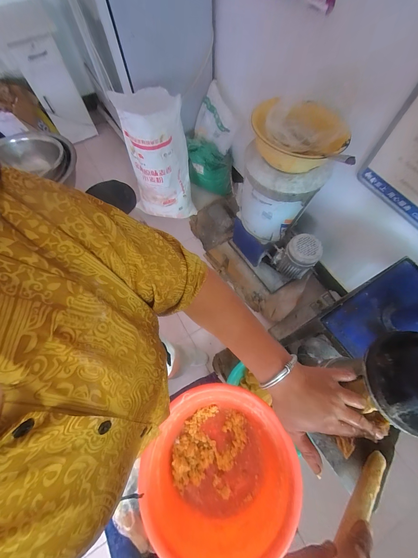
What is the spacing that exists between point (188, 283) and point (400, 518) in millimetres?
1604

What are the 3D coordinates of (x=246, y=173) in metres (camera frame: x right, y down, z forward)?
(0.157, -0.445, 0.975)

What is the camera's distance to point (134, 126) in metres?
1.04

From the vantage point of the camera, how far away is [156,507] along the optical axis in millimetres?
633

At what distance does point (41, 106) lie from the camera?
66.42 inches

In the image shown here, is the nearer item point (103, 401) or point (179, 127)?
point (103, 401)

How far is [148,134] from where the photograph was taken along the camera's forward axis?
3.479 feet

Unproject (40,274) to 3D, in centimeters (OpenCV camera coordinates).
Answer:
(-13.6, -0.4, 18.6)

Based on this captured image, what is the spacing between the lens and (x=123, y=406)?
243 millimetres

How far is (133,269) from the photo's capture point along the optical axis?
0.27 meters

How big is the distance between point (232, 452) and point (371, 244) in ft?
3.38

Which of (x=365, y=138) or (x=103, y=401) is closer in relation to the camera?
(x=103, y=401)

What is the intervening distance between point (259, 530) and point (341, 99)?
1.42 metres

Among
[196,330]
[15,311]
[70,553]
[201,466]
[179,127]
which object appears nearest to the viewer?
[15,311]

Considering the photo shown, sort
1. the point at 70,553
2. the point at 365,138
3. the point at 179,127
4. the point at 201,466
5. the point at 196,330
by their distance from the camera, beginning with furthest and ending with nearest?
the point at 196,330, the point at 179,127, the point at 365,138, the point at 201,466, the point at 70,553

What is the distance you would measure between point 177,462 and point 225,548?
0.23 metres

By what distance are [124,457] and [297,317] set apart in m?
1.24

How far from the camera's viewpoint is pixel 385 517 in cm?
108.3

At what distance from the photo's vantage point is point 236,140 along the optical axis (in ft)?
4.53

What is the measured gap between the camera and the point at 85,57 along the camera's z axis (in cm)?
163.4

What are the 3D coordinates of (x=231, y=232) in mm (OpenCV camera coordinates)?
(158, -325, 1609)

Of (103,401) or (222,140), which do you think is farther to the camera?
(222,140)

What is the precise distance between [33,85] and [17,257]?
7.285 feet
